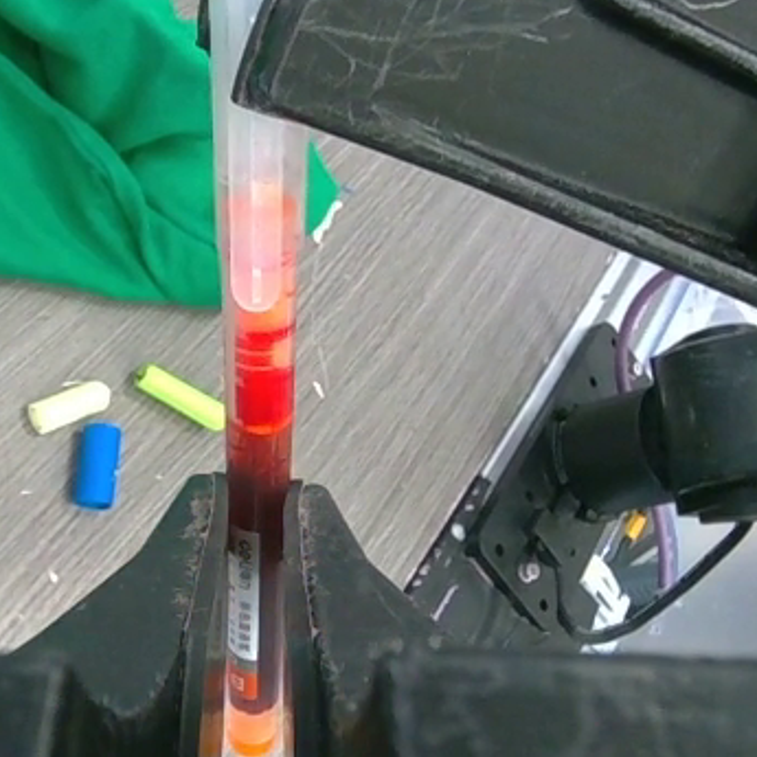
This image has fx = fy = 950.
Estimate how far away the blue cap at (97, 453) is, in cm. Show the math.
Real size ≈ 3.3 cm
Edges: (91, 508), (102, 421)
Size in the image = √((102 − 91)² + (508 − 421)²) = 88 px
Distance = focal length × real size / size in the image = 950 × 3.3 / 88 = 35.6 cm
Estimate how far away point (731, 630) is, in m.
0.591
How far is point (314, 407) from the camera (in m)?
0.446
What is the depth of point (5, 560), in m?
0.343
